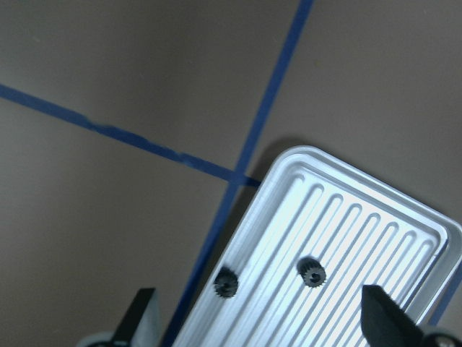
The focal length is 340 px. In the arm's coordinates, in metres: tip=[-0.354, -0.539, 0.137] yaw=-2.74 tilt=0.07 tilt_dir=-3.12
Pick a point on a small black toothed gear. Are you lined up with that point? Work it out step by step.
Small black toothed gear: pixel (312, 271)
Where the gripper would land: (235, 217)
Offset right in the picture: about 0.066 m
Offset up in the picture: about -0.049 m
Picture right, in the arm's axes = (cos(yaw), sin(yaw)) = (cos(-2.74), sin(-2.74)) = (-0.920, -0.391)
Picture up, in the arm's axes = (-sin(yaw), cos(yaw)) = (0.391, -0.920)
Move = offset right * picture right + offset up * picture up = 0.066 * (-0.920, -0.391) + (-0.049) * (0.391, -0.920) = (-0.080, 0.019) m
Target = tip + move = (-0.354, -0.539) + (-0.080, 0.019) = (-0.434, -0.520) m
Length of the move = sqrt((-0.080)^2 + 0.019^2) = 0.082 m
Lined up (within 0.02 m)? 0.082 >= 0.02, so no
